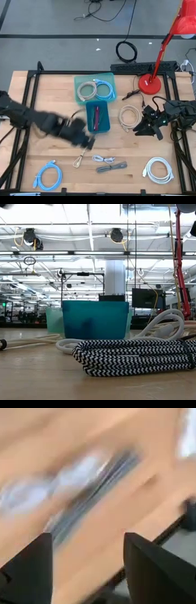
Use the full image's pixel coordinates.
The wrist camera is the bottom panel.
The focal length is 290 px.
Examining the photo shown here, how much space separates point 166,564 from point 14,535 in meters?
0.249

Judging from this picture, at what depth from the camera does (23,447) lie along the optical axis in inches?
11.47

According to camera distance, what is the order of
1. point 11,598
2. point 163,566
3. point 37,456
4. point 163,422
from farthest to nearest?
point 163,422 > point 37,456 > point 163,566 > point 11,598

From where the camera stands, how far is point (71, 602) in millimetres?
375

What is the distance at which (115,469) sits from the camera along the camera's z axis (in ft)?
1.192

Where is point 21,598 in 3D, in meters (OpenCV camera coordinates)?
(-0.016, 0.019, 0.061)

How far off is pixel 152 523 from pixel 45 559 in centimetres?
37.4

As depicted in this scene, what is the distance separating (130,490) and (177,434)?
116mm

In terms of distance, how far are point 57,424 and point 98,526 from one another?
13.9cm

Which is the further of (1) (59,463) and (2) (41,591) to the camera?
(1) (59,463)

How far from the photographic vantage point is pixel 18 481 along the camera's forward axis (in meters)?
0.297

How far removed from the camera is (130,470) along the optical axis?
39.4 centimetres

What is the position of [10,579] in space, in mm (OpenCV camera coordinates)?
(-21, 18, 68)

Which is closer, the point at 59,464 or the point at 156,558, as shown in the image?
the point at 156,558

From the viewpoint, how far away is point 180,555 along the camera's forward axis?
19.20 inches

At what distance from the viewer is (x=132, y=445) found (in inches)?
15.27

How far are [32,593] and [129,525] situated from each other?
13.87 inches

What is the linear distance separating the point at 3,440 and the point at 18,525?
9.1 centimetres

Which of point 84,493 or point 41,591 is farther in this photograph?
point 84,493

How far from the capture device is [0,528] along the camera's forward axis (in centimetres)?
29.4

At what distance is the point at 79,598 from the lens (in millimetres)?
383

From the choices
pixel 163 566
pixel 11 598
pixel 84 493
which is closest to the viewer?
pixel 11 598

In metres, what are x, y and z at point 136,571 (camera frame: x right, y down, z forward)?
(0.012, 0.021, 0.096)
